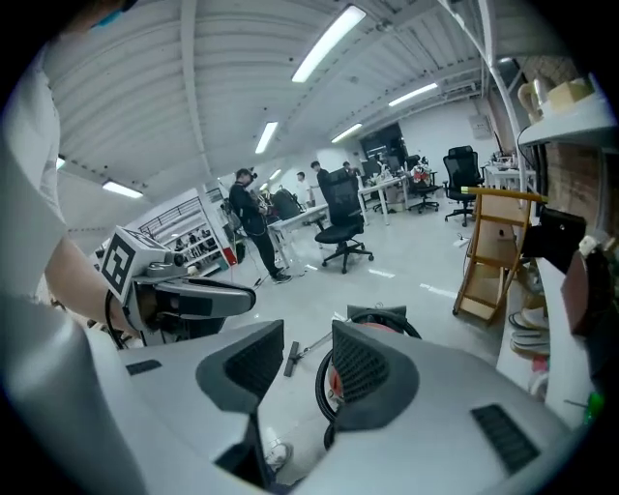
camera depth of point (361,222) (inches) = 67.2
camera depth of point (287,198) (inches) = 71.3
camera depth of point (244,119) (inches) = 86.5
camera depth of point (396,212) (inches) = 122.8
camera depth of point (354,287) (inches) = 55.1
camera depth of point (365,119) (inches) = 134.3
